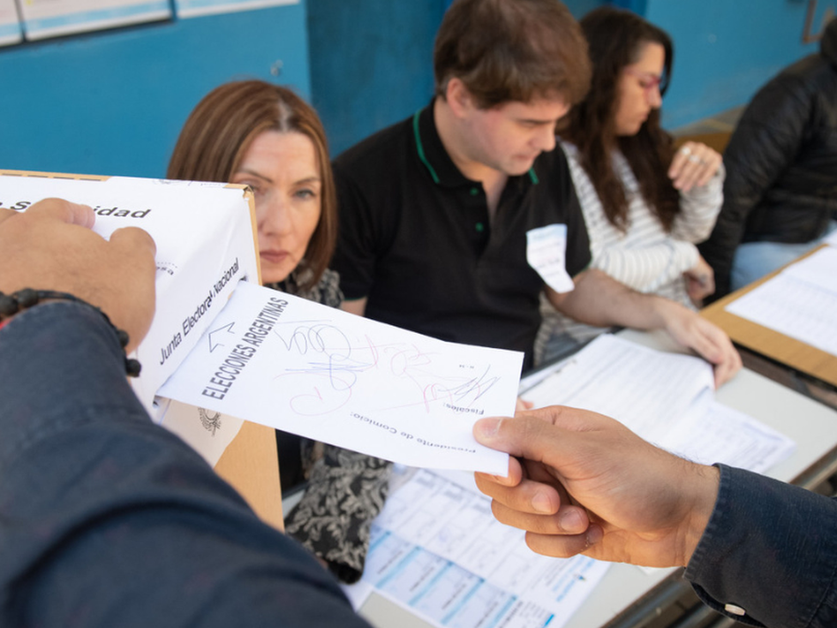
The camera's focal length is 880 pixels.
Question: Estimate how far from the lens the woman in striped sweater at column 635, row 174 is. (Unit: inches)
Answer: I'd say 61.1 in.

